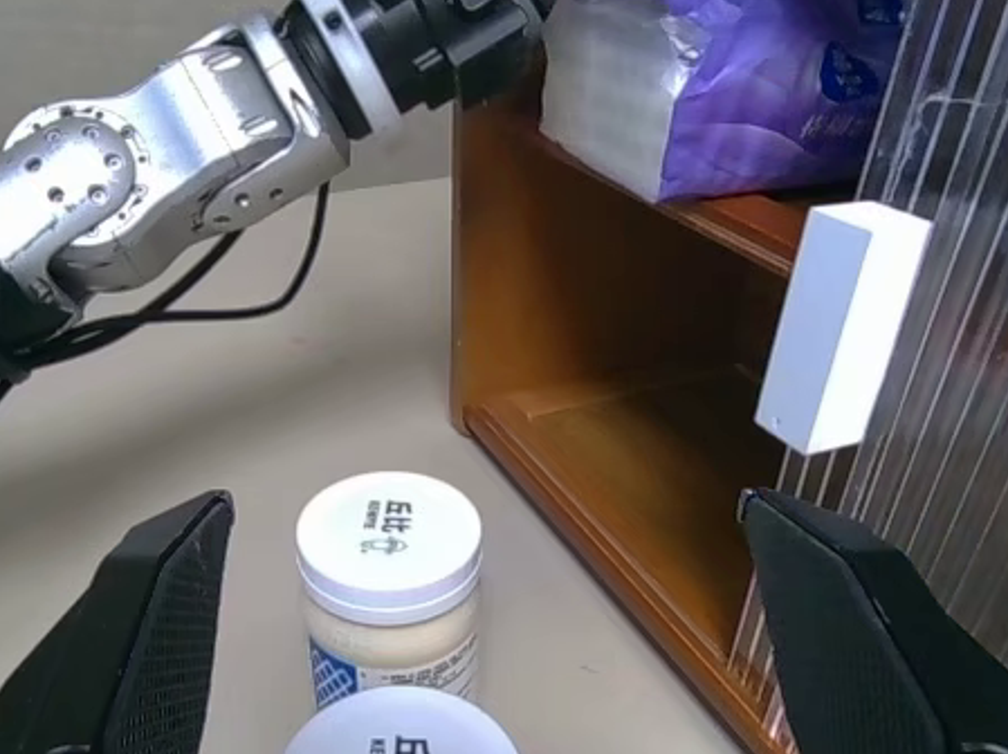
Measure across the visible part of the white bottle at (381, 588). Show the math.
Real size ≈ 4.8 cm
Endpoints: (305, 594), (478, 581)
Size in pixels = √((478 − 305)² + (594 − 581)²) = 173 px
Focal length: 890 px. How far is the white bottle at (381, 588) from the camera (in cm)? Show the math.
Distance = focal length × real size / size in pixels = 890 × 4.8 / 173 = 24.7 cm
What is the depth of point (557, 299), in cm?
41.7
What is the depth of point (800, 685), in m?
0.094
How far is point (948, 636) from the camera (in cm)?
7.7
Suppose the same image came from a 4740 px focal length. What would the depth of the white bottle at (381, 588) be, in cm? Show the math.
Distance = focal length × real size / size in pixels = 4740 × 4.8 / 173 = 131.5 cm
